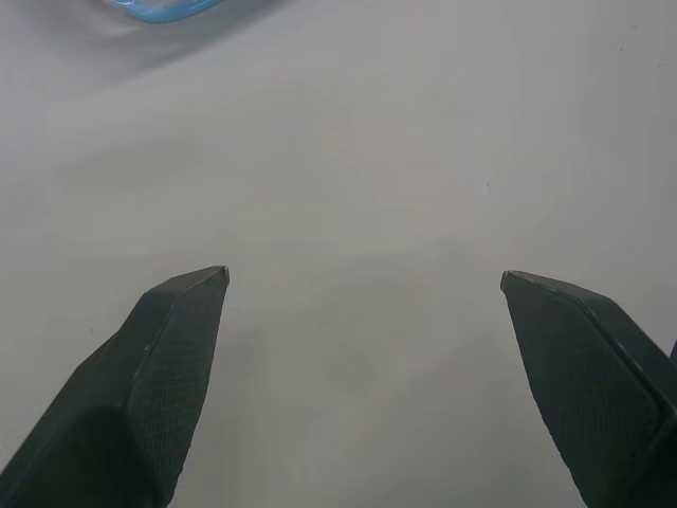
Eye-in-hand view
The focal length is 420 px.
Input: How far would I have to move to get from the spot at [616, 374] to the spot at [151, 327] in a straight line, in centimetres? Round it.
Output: 7 centimetres
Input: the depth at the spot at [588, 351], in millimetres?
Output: 69 millimetres
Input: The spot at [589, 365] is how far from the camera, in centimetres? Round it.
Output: 7 centimetres
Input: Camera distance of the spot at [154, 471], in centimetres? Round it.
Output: 6 centimetres
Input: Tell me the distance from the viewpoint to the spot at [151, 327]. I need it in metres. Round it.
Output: 0.06 metres
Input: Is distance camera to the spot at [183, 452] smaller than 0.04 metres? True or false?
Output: False
